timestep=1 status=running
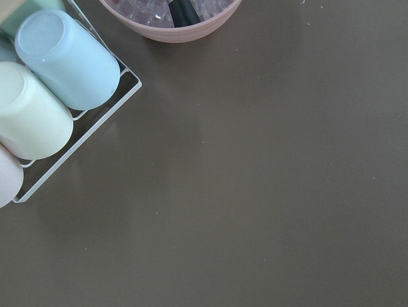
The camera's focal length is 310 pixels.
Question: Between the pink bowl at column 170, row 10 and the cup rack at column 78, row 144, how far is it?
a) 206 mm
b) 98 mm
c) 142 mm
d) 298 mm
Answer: a

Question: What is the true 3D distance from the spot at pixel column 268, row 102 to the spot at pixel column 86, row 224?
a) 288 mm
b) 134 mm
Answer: a

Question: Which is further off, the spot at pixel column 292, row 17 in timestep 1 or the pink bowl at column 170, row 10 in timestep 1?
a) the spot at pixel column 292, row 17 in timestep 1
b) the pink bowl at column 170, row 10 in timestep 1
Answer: a

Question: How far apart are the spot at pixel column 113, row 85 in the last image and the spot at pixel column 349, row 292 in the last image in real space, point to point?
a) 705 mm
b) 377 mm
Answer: b

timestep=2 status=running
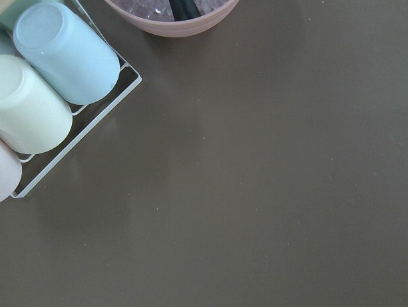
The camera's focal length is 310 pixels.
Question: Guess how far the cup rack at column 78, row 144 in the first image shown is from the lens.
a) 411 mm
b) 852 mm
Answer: a

